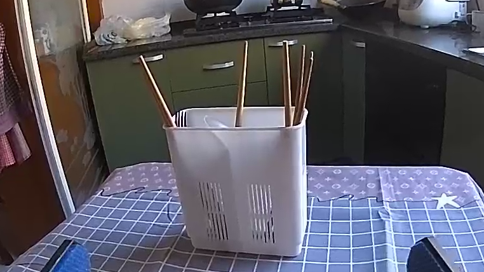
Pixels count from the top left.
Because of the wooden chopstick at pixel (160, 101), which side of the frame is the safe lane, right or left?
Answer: Right
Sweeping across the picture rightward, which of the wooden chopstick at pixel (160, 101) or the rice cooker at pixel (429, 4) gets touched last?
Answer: The rice cooker
